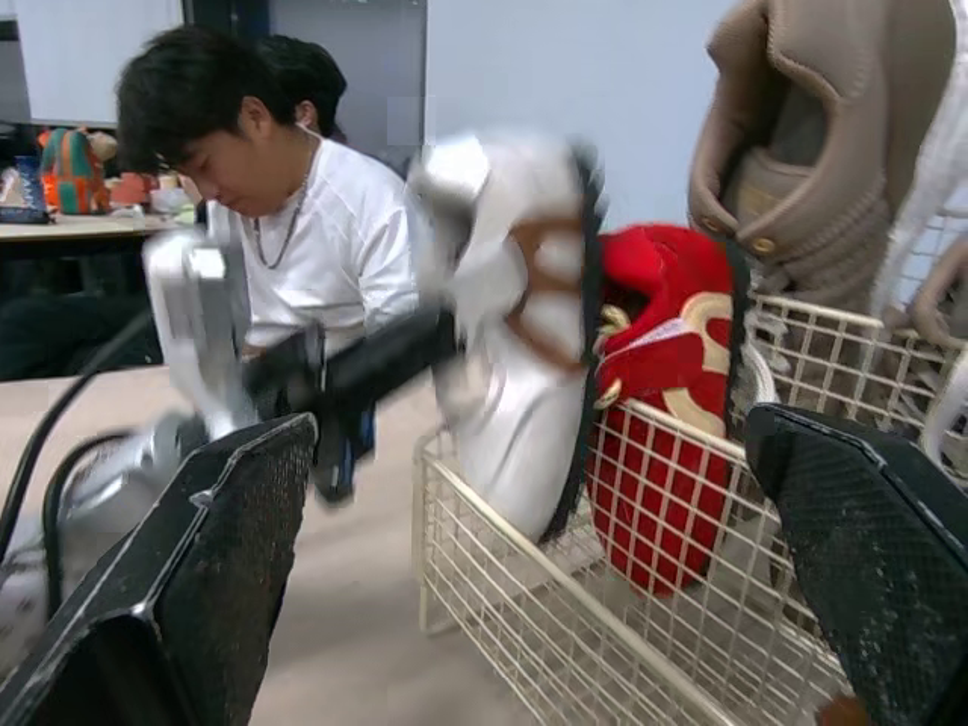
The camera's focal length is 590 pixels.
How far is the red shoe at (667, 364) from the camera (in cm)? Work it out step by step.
True span ~ 15.2 cm
Opposite edges: (653, 591), (677, 227)
Span in the image = sqrt((677 - 653)**2 + (591 - 227)**2) = 365 px
Distance from the camera = focal length * true span / span in the image = 590 * 15.2 / 365 = 24.6 cm
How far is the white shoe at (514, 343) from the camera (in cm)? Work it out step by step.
True span ~ 14.5 cm
Opposite edges: (499, 138), (530, 537)
Span in the image = sqrt((530 - 499)**2 + (537 - 138)**2) = 400 px
Distance from the camera = focal length * true span / span in the image = 590 * 14.5 / 400 = 21.4 cm
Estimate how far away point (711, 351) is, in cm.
22.7
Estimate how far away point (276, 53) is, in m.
0.893
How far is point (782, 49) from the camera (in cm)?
20.9
